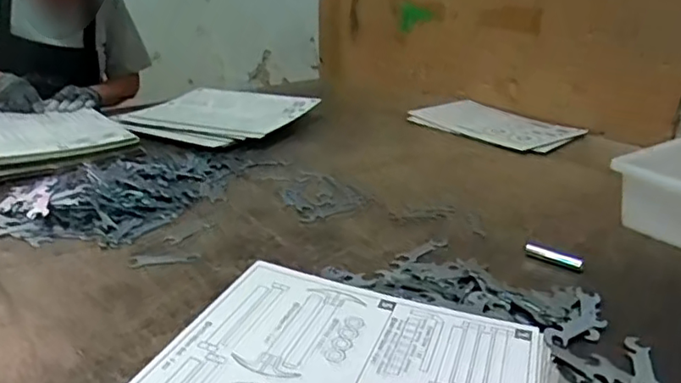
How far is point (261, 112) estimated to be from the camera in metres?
1.42

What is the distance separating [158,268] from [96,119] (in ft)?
2.20

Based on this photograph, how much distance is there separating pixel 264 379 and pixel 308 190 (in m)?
0.61

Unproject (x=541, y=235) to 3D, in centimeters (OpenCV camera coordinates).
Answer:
(31.0, 6.8, 88.2)

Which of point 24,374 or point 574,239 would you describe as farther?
point 574,239

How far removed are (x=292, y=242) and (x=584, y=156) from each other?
0.71 meters

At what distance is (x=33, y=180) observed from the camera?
40.56 inches

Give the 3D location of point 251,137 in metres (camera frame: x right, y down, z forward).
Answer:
(-0.192, -0.115, 1.231)

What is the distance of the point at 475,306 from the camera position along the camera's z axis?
26.04 inches

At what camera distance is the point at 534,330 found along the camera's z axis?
19.79 inches

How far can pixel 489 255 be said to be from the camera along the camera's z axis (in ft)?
2.62

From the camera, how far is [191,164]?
3.740 ft

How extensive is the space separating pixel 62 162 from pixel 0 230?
0.27 m

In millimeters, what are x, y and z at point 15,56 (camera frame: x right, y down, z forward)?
(-844, -351, 1490)

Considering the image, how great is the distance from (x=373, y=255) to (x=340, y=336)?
1.096 feet

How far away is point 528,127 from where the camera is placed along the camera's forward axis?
1392 mm

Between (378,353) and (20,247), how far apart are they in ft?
1.98

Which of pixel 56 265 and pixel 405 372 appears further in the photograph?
pixel 56 265

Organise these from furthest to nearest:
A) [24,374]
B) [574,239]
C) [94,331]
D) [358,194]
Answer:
[358,194]
[574,239]
[94,331]
[24,374]

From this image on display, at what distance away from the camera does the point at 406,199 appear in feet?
3.32

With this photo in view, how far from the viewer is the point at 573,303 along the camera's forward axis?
68.5 cm

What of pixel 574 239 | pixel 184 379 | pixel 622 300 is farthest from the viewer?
pixel 574 239

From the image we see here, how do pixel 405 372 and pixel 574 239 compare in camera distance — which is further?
pixel 574 239
